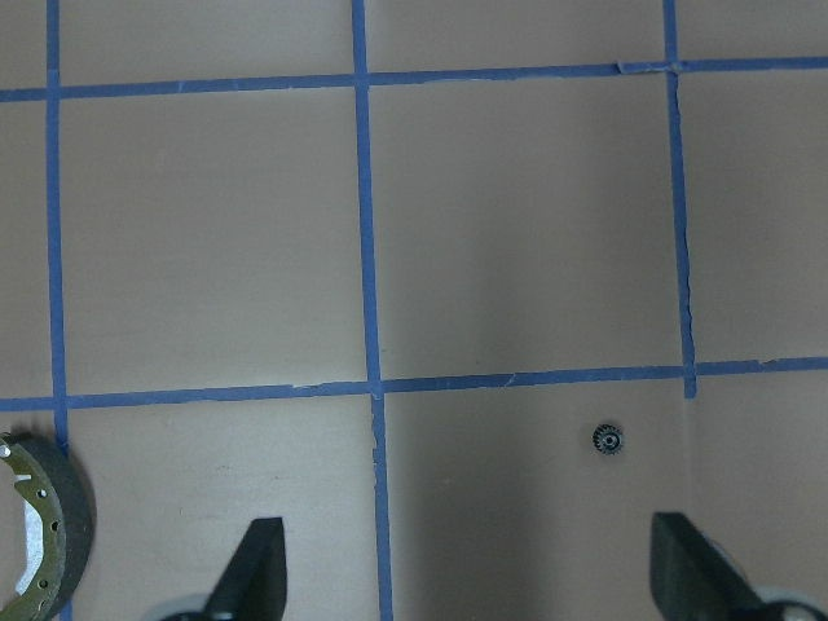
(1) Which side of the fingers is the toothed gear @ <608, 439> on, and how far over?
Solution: right: 13.2 centimeters
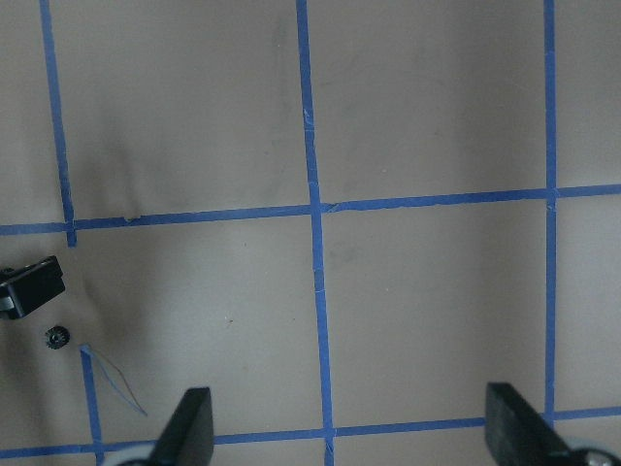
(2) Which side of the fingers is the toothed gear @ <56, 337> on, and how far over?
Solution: left: 27.2 centimeters
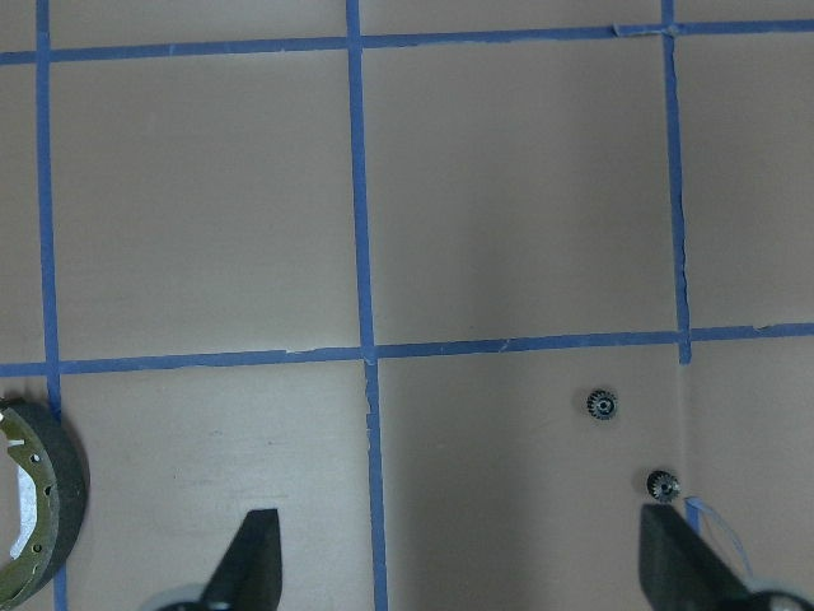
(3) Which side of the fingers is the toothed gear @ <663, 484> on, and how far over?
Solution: right: 17.7 centimeters
